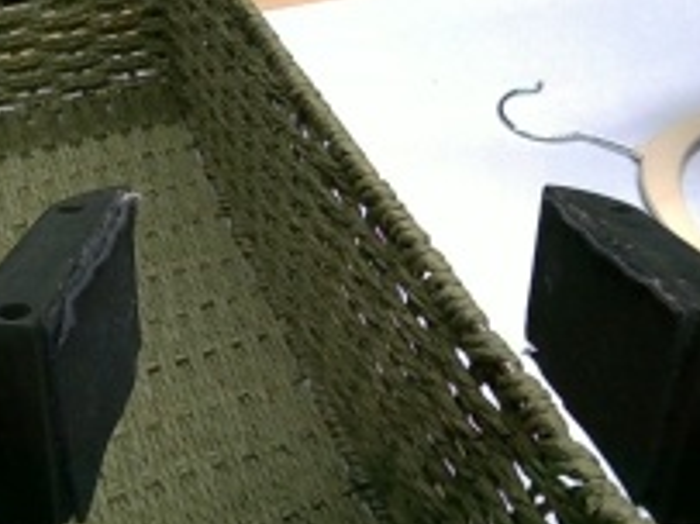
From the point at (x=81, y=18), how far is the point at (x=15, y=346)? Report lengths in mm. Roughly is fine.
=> 337 mm
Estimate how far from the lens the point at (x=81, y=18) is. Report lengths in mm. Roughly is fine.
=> 365 mm
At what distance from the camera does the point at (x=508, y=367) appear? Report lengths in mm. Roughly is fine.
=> 161 mm
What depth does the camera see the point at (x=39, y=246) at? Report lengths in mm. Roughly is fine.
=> 88 mm
